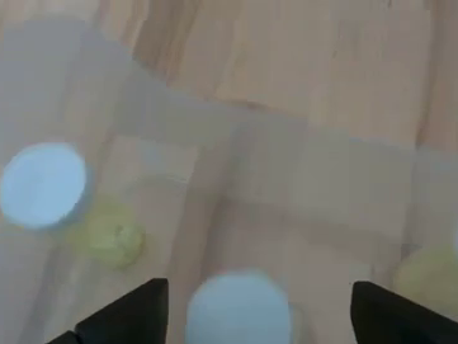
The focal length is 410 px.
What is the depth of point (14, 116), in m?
0.186
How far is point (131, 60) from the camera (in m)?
0.192
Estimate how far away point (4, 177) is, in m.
0.110
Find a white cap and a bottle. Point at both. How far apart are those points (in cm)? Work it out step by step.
White cap: at (47, 179), depth ≈ 11.0 cm
Bottle: at (51, 203), depth ≈ 10.8 cm
Offset across the image ≈ 0.7 cm
Depth offset = 11.0 - 10.8 = 0.2 cm
Straight-line distance = sqrt(offset across the image^2 + depth offset^2) = sqrt(0.7^2 + 0.2^2) = 0.7 cm
